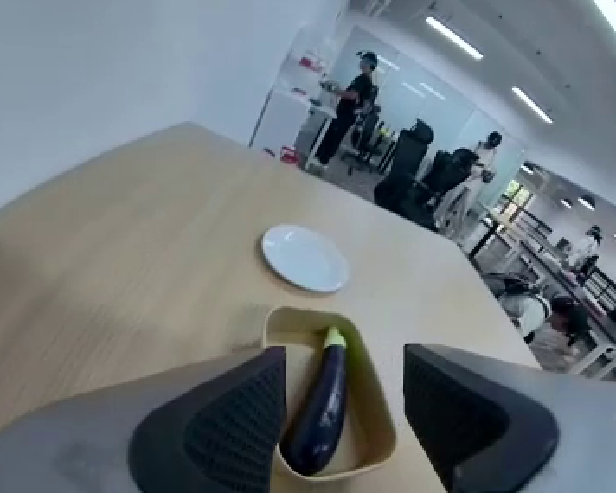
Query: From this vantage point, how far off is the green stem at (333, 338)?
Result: About 29.9 centimeters from the camera.
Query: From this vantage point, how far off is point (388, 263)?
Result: About 53.6 centimeters from the camera.
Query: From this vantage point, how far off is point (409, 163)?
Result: About 205.1 centimeters from the camera.
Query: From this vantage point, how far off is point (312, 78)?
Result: About 151.3 centimeters from the camera.
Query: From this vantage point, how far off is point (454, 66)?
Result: About 374.5 centimeters from the camera.
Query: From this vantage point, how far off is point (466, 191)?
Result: About 308.0 centimeters from the camera.
